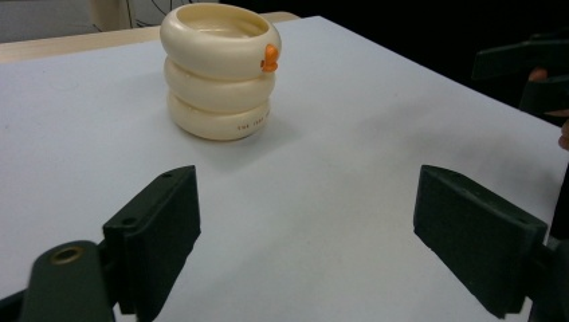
> From the camera, how far is pixel [43, 99]?
approx. 284 mm
> what is distance of pixel [2, 185] to the camera
approx. 214 mm
> How far from the camera would you say the cup at [220, 69] is?
approx. 226 mm
> So which is further, pixel [430, 132] or pixel [278, 161]?
pixel [430, 132]
> i need the depth for pixel [322, 161]
approx. 302 mm
